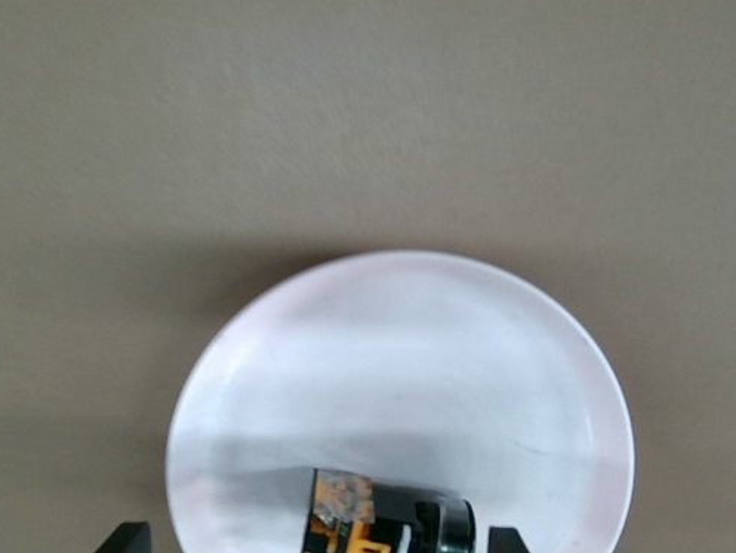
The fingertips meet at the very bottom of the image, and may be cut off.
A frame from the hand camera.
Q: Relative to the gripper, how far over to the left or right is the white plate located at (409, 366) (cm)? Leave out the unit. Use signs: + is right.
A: +3.1
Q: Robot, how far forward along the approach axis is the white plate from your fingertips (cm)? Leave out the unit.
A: 7.5
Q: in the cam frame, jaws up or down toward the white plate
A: up
